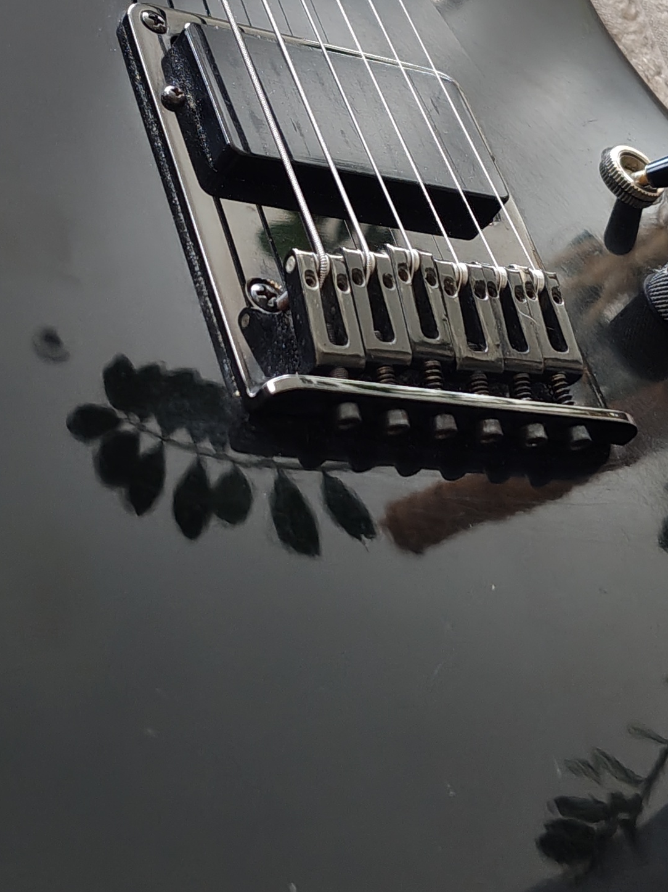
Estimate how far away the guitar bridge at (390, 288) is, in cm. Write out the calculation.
Endpoints: (129, 8), (635, 431)
Physical size ≈ 13.0 cm
Apparent size = √((635 - 129)² + (431 - 8)²) = 660 px
Focal length ≈ 1750 px
Depth = focal length × physical size / apparent size = 1750 × 13.0 / 660 = 34.5 cm
